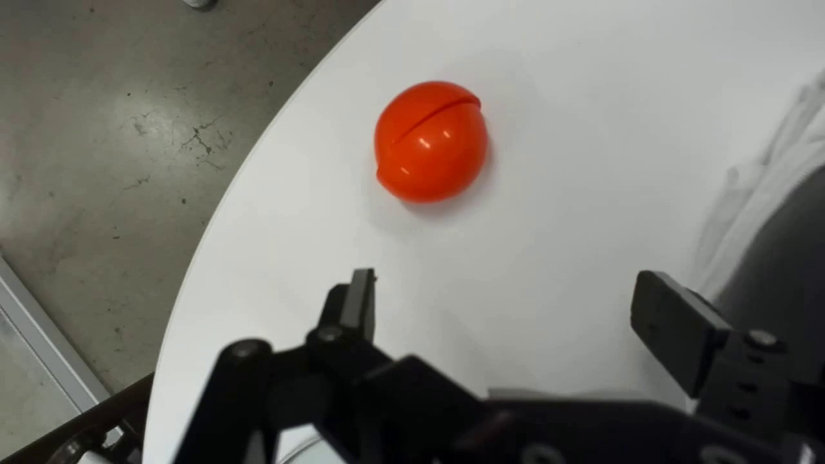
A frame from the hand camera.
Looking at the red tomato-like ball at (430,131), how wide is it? 2.1 inches
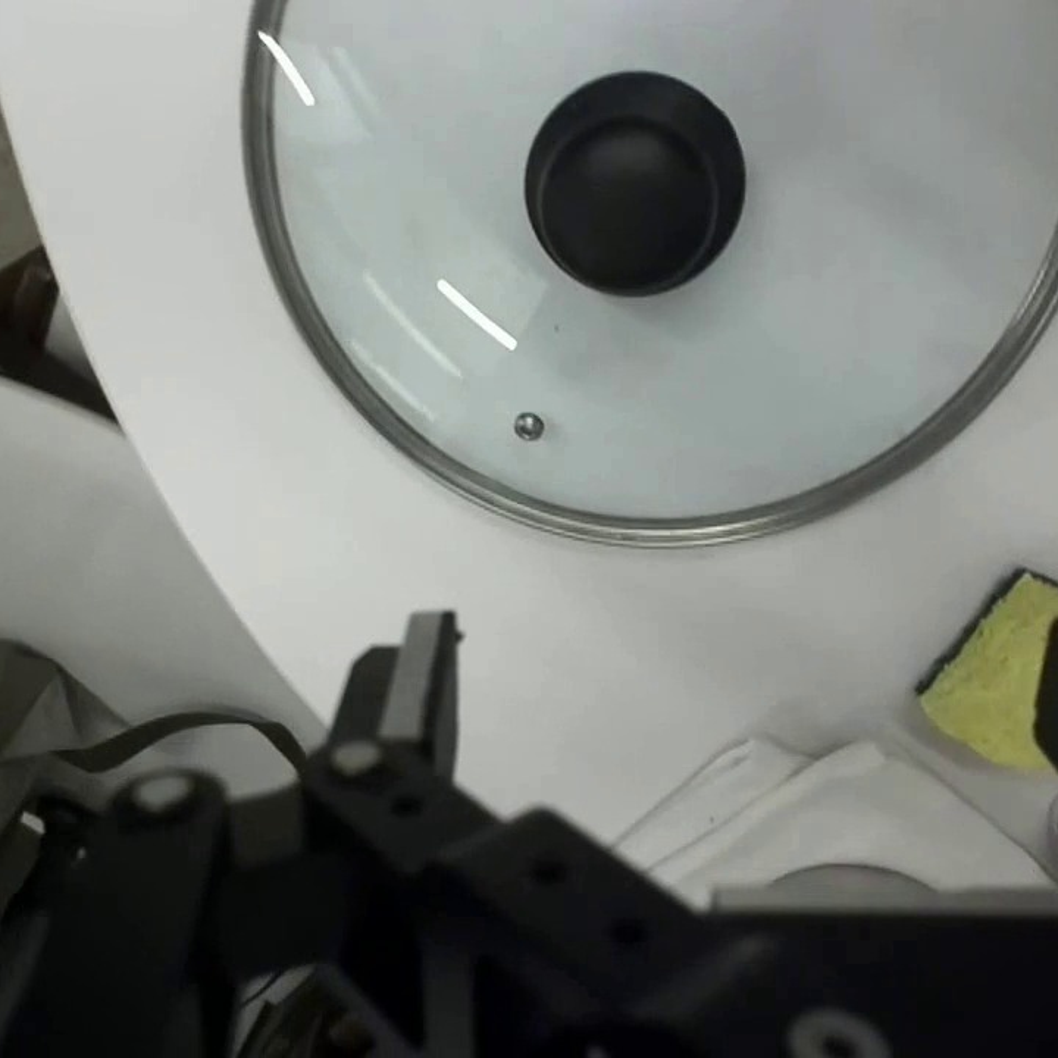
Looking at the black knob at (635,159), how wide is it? 2.3 inches
